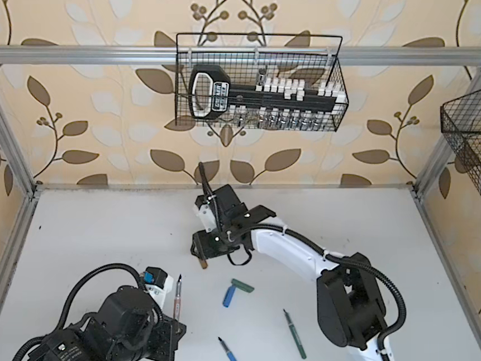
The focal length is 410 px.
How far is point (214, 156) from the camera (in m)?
1.180
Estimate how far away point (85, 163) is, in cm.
120.6
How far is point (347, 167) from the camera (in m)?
1.193
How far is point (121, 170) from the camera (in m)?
1.214
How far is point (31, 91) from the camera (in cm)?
102.5
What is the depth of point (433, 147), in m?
1.152
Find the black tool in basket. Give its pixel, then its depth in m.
(212, 93), 0.846 m
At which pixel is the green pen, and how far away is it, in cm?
(304, 355), 89.9 cm
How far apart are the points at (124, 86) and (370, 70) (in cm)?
59.0
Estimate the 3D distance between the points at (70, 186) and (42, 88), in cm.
31.7
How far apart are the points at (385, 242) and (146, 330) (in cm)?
78.7
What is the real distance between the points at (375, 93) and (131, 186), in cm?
71.5
